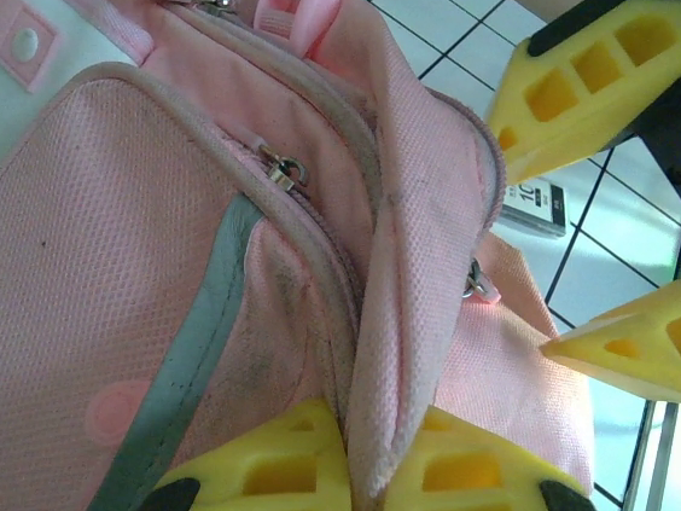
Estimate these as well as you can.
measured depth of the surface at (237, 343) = 4 in
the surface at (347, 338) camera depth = 3 in
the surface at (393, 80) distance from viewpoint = 4 in
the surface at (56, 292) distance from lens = 4 in
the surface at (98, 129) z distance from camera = 5 in
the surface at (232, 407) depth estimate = 4 in
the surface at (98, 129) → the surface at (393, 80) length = 3 in
